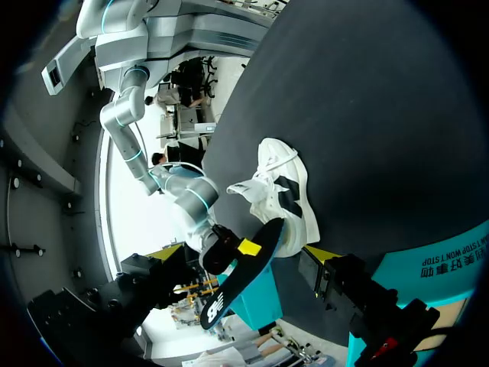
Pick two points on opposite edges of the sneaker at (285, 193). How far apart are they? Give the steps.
Physical span ≈ 14.3 cm
Endpoints: (256, 216), (306, 178)
Span in the image = sqrt((306 - 256)^2 + (216 - 178)^2) = 63 px
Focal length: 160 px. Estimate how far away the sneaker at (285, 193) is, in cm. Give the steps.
Depth = focal length * physical span / span in the image = 160 * 14.3 / 63 = 36.3 cm
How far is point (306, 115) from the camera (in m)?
0.317
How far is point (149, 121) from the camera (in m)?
3.319
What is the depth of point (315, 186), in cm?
33.1
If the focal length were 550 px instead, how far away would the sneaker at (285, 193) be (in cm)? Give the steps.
Depth = focal length * physical span / span in the image = 550 * 14.3 / 63 = 124.8 cm
